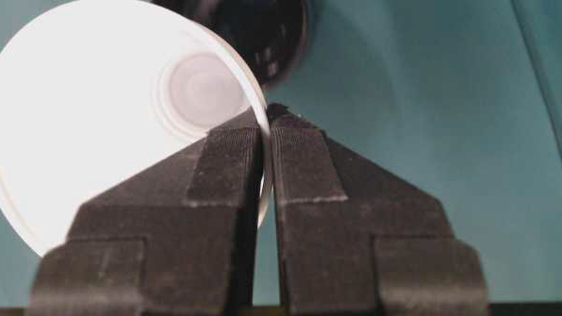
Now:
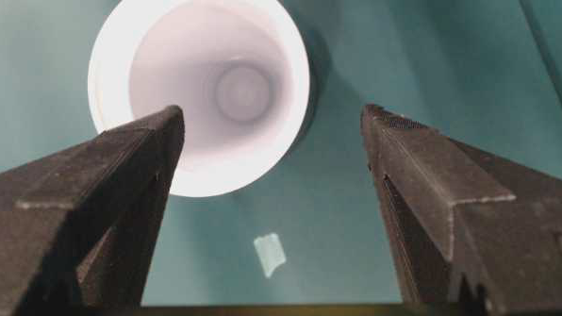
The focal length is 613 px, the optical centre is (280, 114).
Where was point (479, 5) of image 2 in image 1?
out of view
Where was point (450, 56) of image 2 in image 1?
[430, 1]
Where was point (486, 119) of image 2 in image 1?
[459, 57]
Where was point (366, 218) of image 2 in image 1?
[353, 141]
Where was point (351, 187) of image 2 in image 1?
[341, 114]
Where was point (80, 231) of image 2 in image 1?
on the gripper
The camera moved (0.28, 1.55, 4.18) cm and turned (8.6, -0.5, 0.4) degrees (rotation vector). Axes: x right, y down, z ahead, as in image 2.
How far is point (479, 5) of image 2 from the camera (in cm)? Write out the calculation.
Match in image 1: out of view, so can't triangulate
Depth ~ 27.5 cm
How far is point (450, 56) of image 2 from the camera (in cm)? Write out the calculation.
Match in image 1: (430, 1)
Lens distortion: small
Corrected for the turn = (430, 1) rotated by (-8.6, 0.5, -0.4) degrees = (433, 93)
Shift in y = 93 - 56 = 37 px
Pixels from centre = 93 - 114 = -21 px
Depth = (focal length * move down - pixels from centre * move ahead) / shift = (613 * 1.55 - (-21) * 4.18) / 37 = (950.15 - (-87.78)) / 37 = 1037.93 / 37 = 28.1 cm
